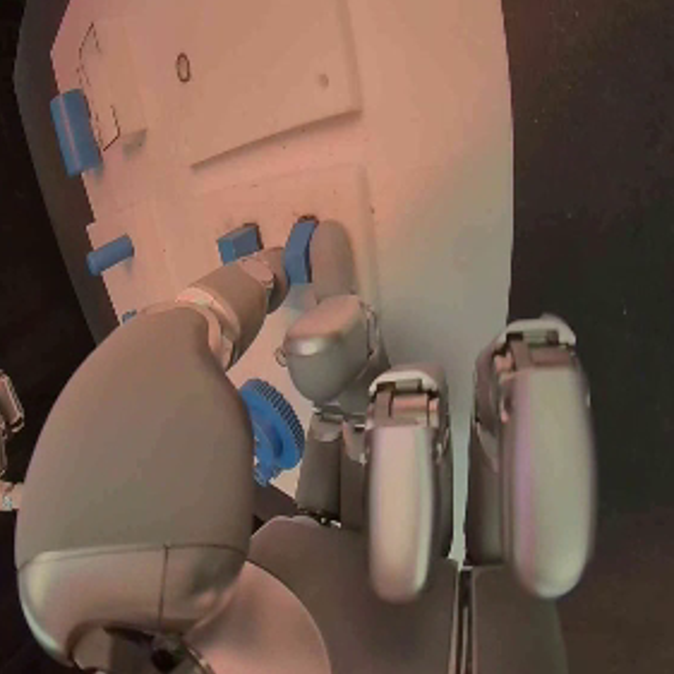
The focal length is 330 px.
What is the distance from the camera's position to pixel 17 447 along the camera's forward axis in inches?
28.09

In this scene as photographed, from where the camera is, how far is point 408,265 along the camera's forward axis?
0.124m

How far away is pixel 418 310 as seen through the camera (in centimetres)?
13.1

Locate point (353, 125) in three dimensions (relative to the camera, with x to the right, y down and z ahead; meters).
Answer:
(0.008, -0.061, 0.111)

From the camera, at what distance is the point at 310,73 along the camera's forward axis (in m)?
0.105

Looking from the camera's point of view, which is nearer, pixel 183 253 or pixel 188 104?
pixel 188 104

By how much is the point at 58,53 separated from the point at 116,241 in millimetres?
204

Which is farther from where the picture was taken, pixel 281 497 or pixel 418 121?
pixel 281 497

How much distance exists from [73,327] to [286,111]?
3.601 feet

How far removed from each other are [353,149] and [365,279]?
41mm

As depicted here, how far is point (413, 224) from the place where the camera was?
116 mm

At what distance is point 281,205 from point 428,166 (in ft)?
0.210

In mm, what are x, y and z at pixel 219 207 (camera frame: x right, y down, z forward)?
(-61, -56, 161)

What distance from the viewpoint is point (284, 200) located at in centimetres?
13.5

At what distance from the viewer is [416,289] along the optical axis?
0.127 meters

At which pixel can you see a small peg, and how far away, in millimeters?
(301, 250), 123 millimeters

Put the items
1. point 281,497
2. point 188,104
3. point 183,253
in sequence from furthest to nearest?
point 281,497, point 183,253, point 188,104

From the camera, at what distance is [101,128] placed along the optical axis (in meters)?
0.176
